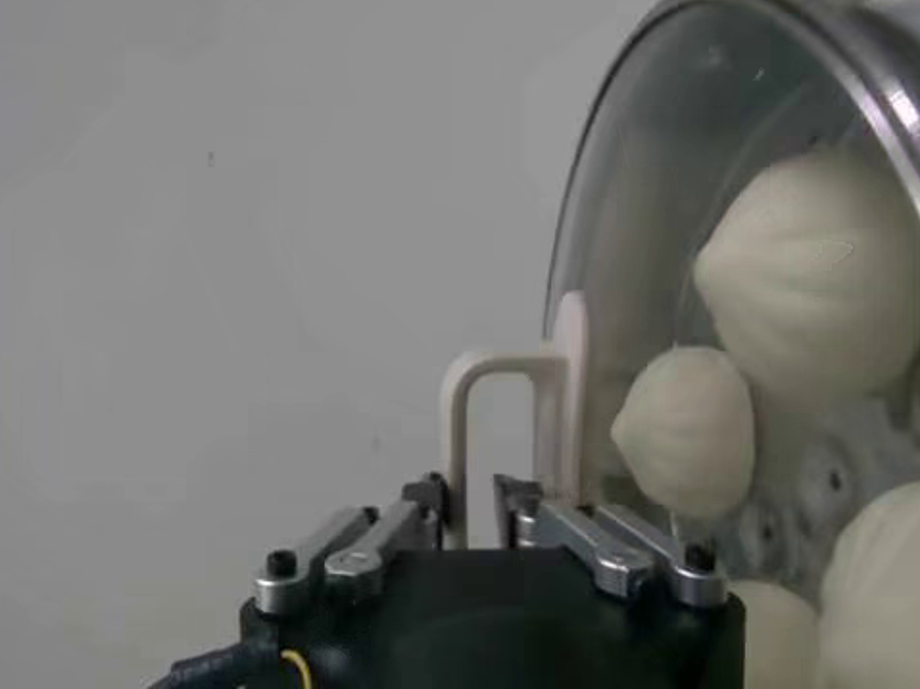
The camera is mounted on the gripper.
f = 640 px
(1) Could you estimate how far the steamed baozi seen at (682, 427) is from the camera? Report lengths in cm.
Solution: 26.8 centimetres
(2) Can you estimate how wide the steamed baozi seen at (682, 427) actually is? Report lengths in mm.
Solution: 62 millimetres
